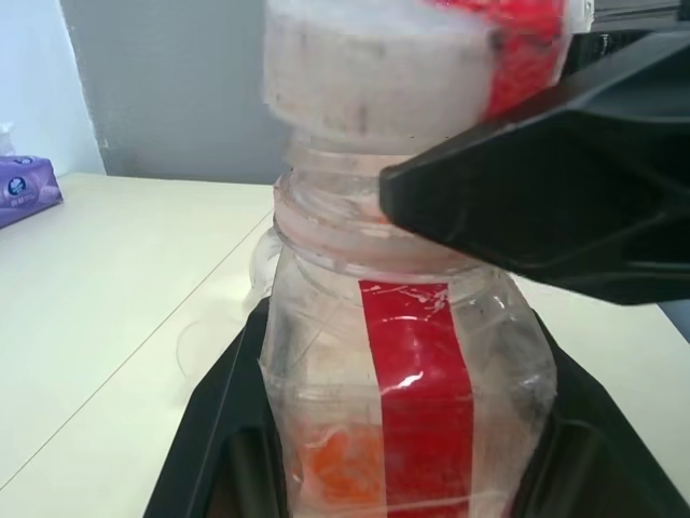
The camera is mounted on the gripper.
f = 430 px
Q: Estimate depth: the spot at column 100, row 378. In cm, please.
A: 28.4
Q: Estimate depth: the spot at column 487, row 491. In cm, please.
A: 6.3
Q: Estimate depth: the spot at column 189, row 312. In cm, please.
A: 35.2
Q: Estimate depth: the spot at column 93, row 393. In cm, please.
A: 27.3
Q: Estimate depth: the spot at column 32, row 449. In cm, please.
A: 23.6
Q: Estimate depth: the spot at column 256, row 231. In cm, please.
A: 49.5
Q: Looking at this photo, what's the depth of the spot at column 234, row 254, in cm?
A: 44.2
